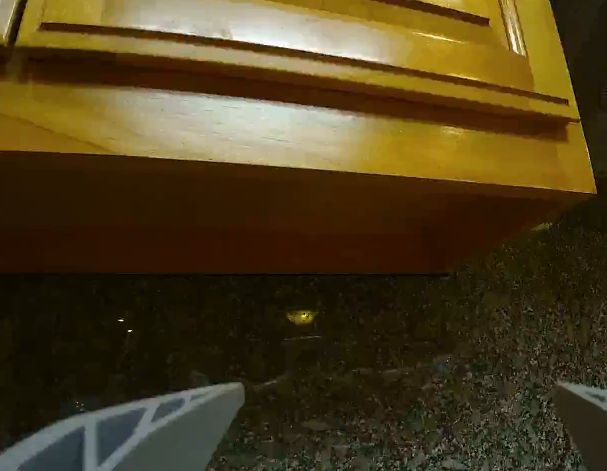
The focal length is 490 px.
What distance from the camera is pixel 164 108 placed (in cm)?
31.4

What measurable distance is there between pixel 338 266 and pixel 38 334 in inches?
13.02

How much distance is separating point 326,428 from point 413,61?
1.310 ft

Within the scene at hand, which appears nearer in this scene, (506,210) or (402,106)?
(402,106)

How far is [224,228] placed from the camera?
0.528 m

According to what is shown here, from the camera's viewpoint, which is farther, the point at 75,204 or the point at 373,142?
the point at 75,204

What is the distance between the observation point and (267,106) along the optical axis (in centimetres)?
33.0

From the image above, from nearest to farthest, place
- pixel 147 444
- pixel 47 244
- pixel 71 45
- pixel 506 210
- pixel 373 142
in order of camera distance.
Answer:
pixel 147 444
pixel 71 45
pixel 373 142
pixel 506 210
pixel 47 244

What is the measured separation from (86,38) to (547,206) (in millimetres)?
376

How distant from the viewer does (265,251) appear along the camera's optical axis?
567mm

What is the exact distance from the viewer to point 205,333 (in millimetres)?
547

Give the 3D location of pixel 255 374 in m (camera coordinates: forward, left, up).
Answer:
(0.544, 0.056, -0.154)

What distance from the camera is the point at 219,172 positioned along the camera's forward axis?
1.048 ft

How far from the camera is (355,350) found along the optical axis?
1.884 feet

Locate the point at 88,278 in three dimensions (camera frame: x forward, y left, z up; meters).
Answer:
(0.539, 0.231, -0.045)

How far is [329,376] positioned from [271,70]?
363 millimetres

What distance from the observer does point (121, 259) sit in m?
0.535

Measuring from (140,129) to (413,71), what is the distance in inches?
7.45

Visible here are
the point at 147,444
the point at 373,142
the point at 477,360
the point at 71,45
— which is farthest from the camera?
the point at 477,360

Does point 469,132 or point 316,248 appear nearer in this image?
point 469,132

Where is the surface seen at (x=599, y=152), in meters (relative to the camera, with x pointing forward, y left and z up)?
(0.682, -0.453, 0.134)

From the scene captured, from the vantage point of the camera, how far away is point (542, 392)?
607 millimetres

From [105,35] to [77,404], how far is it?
14.50 inches
